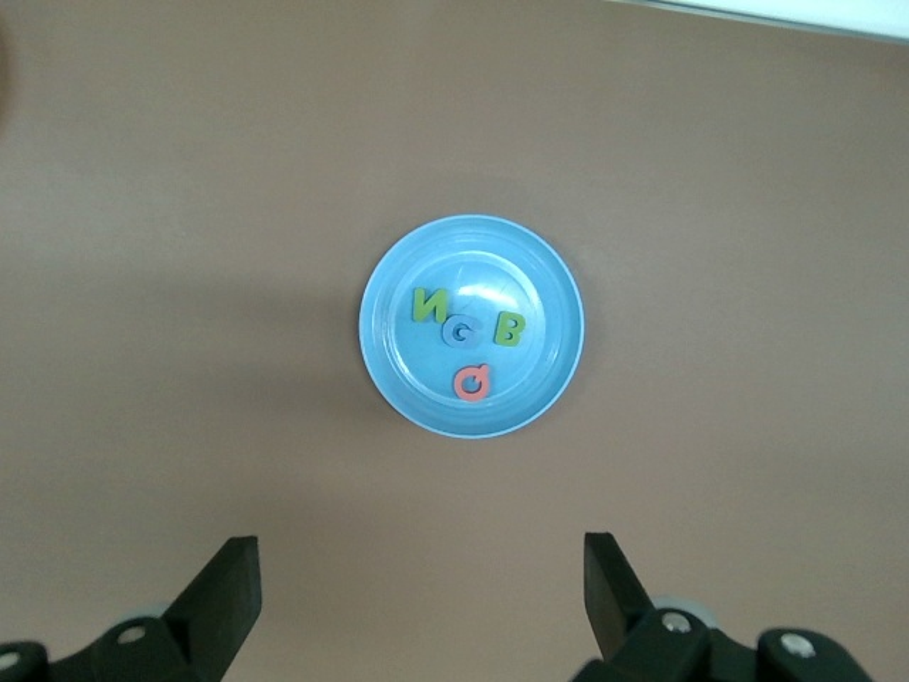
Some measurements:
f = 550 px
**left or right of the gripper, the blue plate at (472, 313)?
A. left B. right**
B.

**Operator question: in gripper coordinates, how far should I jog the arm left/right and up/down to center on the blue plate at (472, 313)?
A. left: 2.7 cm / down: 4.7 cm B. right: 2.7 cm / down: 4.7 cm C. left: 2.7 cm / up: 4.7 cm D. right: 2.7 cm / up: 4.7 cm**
D.

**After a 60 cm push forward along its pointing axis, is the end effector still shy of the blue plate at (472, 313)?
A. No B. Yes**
A.

